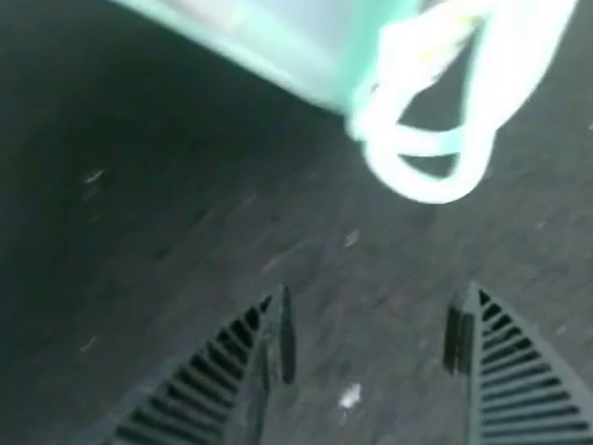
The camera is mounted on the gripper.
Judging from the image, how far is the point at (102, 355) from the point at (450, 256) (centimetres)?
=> About 13.2cm, straight-line.
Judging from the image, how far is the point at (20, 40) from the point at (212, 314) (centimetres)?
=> About 12.5cm, straight-line.
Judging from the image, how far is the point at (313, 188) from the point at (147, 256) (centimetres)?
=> About 6.5cm, straight-line.
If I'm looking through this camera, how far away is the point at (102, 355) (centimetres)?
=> The point at (102, 355) sits about 21.1cm away.
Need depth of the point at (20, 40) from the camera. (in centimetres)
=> It's roughly 23.1cm from the lens.
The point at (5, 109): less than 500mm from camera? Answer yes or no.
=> Yes
